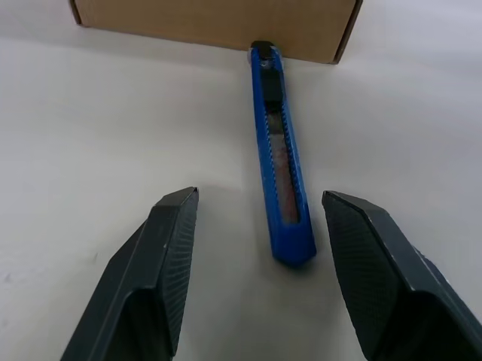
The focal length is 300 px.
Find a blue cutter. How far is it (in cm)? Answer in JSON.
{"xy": [294, 247], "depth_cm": 9.7}
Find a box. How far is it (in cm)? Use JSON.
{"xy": [310, 30], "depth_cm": 15.2}
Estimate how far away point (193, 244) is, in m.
0.098
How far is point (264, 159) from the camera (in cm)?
11.6
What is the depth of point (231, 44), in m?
0.165
